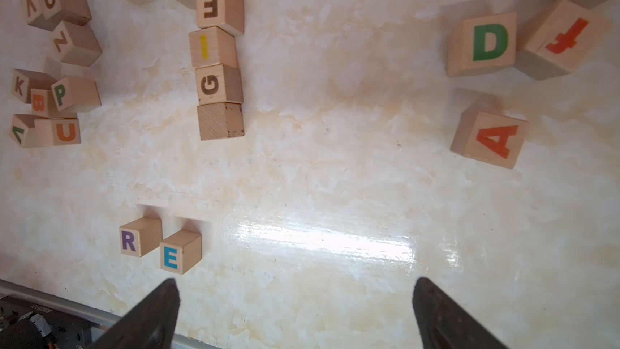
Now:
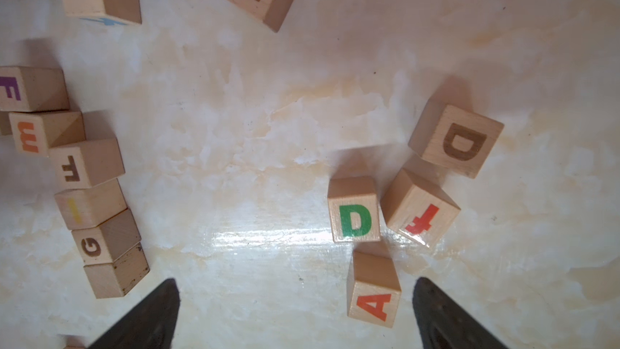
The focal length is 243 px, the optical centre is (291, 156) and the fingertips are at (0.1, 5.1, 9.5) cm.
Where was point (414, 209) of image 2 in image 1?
[558, 25]
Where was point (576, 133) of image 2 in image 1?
out of view
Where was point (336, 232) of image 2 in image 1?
[466, 57]
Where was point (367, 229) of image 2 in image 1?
[501, 50]
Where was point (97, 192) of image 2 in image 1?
[223, 37]
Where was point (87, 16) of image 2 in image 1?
out of view
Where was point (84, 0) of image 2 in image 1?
out of view
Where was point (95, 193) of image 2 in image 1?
[222, 37]
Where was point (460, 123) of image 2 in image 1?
out of view
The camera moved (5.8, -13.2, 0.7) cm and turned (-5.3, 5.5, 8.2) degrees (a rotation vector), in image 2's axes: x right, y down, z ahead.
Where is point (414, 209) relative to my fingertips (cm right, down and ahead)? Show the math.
Match in image 1: (558, 25)
Lens distortion: small
With the camera's turn undone = (558, 25) rotated by (5.3, -5.5, -8.2) degrees = (504, -26)
Disparity in y = -26 - 209 = -235 px
Pixels from centre = -26 - 156 = -182 px
Depth = (focal length · move down - pixels from centre · move ahead) / disparity = (243 · (-13.2) - (-182) · 0.7) / (-235) = (-3207.6 - (-127.4)) / (-235) = -3080.2 / (-235) = 13.1 cm
Right of the camera ≈ 6.6 cm
Down from the camera ≈ 2.6 cm
From the fingertips = (right, down, depth) - fingertips = (6.6, 2.6, 13.1) - (0.1, 5.1, 9.5) = (6.5, -2.5, 3.6) cm
Between the fingers? no
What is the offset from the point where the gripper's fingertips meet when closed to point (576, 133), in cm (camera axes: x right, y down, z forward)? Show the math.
Match in image 1: out of view, so can't triangulate
Depth ≈ 14.0 cm
Right of the camera = (x - centre x) · depth / focal length = (576 - 291) · 14.0 / 243 = 16.4 cm
Down from the camera = (y - centre y) · depth / focal length = (133 - 156) · 14.0 / 243 = -1.3 cm
From the fingertips = (right, down, depth) - fingertips = (16.4, -1.3, 14.0) - (0.1, 5.1, 9.5) = (16.3, -6.4, 4.5) cm
Between the fingers? no
